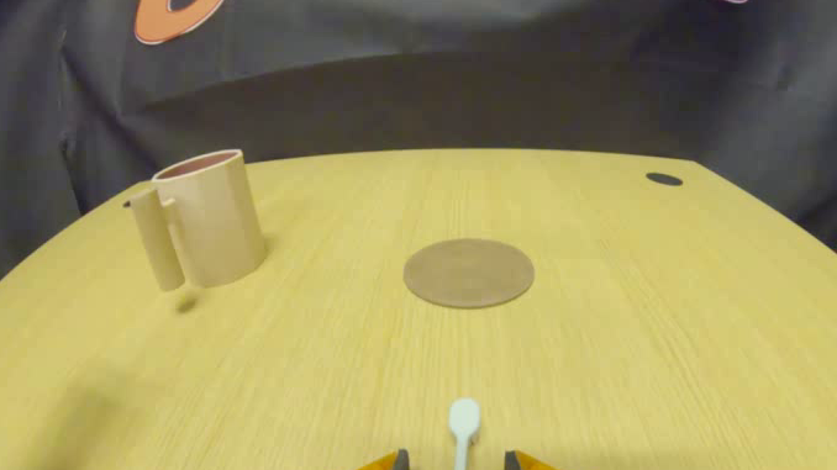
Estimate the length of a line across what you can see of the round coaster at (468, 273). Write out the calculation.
Actual span ~ 10.2 cm
Opposite edges: (403, 273), (535, 273)
Apparent span = 535 - 403 = 132 px
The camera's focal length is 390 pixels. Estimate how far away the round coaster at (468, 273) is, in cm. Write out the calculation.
Depth = focal length * actual span / apparent span = 390 * 10.2 / 132 = 30.1 cm
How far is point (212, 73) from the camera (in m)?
0.510
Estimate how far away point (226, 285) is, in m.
0.297
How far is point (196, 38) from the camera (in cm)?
45.9
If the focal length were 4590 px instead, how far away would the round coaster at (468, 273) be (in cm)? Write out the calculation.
Depth = focal length * actual span / apparent span = 4590 * 10.2 / 132 = 354.7 cm
